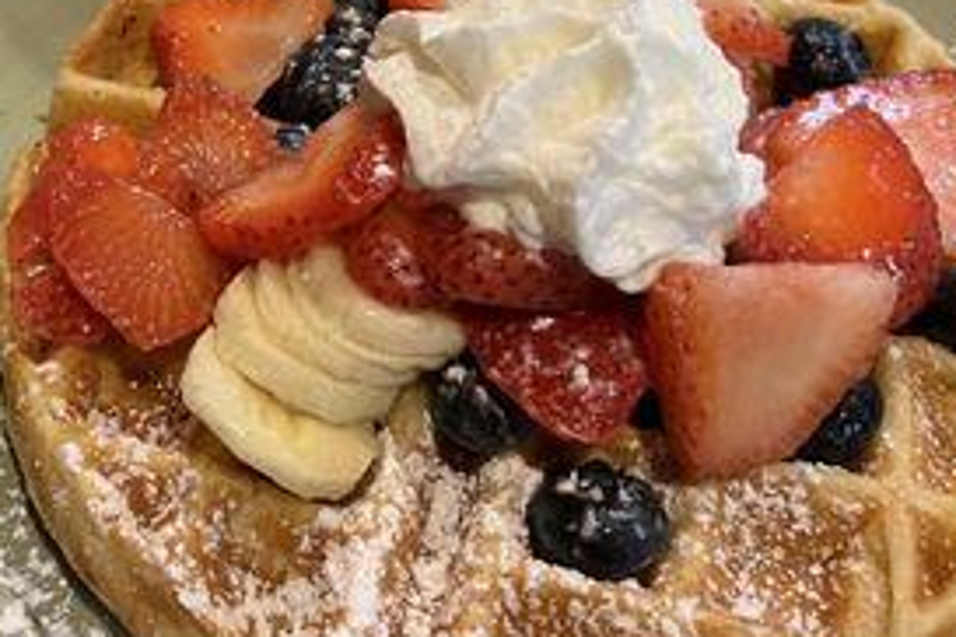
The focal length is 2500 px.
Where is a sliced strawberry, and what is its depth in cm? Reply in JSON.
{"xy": [758, 355], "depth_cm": 38.8}
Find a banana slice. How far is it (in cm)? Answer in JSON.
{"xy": [274, 428], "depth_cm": 40.2}
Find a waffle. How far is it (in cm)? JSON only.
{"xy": [449, 572], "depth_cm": 40.2}
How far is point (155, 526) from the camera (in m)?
0.41
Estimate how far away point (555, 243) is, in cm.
38.9
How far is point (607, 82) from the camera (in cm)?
39.0
